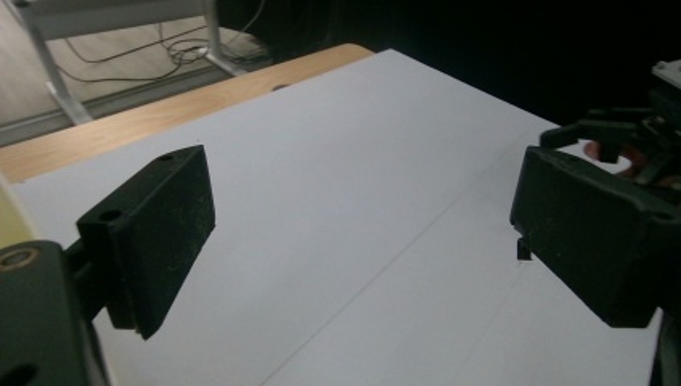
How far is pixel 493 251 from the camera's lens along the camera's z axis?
337 millimetres

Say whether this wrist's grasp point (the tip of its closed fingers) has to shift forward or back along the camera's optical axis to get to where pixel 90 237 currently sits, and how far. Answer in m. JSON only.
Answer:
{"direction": "back", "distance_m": 0.046}

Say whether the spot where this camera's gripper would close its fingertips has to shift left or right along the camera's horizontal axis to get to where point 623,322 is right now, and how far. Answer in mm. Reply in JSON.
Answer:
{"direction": "right", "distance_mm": 50}

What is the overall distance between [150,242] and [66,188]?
1.112 ft

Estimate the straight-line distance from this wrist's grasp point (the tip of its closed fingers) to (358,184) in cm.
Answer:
27.7

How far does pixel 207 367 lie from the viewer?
22.7 cm

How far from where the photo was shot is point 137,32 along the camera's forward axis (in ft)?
7.277

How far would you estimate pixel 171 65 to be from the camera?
1.965 m

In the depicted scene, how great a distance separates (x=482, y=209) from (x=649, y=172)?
144 mm

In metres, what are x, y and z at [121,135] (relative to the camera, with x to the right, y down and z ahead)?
(-0.271, -0.071, 0.429)

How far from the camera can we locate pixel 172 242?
7.6 centimetres

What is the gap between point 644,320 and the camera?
0.215ft

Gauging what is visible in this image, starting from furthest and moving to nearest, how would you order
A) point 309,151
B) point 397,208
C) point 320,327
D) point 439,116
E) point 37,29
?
point 37,29, point 439,116, point 309,151, point 397,208, point 320,327

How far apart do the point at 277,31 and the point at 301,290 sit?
6.357 ft

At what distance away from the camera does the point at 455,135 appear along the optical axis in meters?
0.484

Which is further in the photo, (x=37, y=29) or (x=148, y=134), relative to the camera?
(x=37, y=29)

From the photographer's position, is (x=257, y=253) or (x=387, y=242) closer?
(x=257, y=253)

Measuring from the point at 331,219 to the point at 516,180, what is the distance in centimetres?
24.5

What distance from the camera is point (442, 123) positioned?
506 mm

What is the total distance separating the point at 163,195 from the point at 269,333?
203 mm

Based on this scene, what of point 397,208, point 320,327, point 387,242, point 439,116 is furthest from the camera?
point 439,116

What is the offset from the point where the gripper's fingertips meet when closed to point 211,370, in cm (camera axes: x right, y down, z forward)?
(-8.9, 12.0, 11.8)

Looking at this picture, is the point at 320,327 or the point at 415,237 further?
the point at 415,237

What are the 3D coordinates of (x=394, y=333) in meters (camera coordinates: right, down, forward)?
(0.041, 0.106, 0.263)

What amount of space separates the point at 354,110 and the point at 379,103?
50 mm

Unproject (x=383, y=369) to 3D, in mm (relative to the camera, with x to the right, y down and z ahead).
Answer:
(30, 123, 242)

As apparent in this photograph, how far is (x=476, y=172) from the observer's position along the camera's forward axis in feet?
1.403
